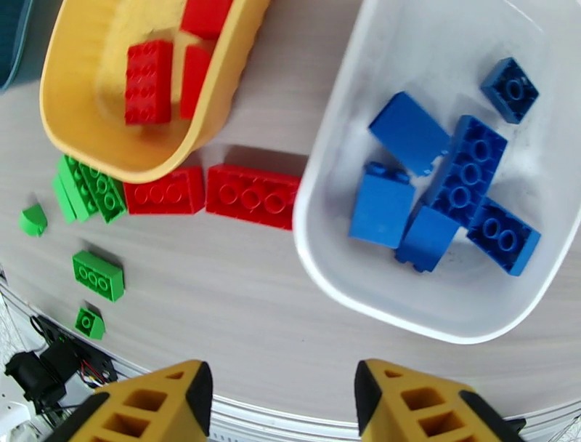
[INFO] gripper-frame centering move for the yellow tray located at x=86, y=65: Left: 17.4 centimetres, up: 12.0 centimetres.
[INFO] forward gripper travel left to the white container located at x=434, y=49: 13.2 centimetres.
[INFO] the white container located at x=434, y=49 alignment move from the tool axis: Right: 9.2 centimetres, up: 11.4 centimetres.
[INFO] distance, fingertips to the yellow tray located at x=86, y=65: 27.1 centimetres.
